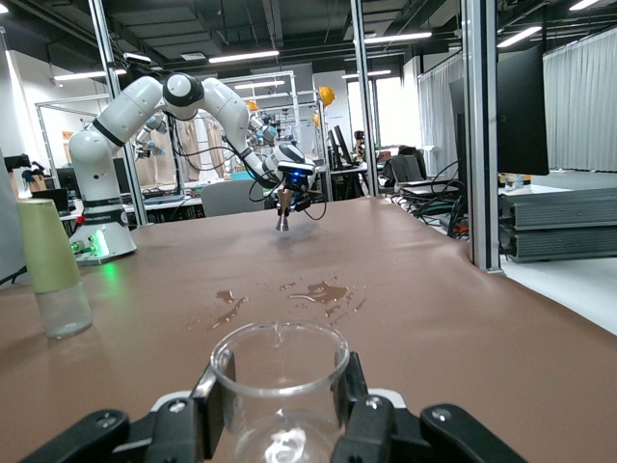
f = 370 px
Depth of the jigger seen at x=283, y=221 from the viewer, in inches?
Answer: It's about 47.4 in away.
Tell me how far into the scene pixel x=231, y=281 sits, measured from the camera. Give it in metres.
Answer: I'd say 0.824 m.
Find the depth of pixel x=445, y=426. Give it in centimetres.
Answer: Depth: 10.1 cm.
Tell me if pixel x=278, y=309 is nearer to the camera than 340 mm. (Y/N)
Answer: N
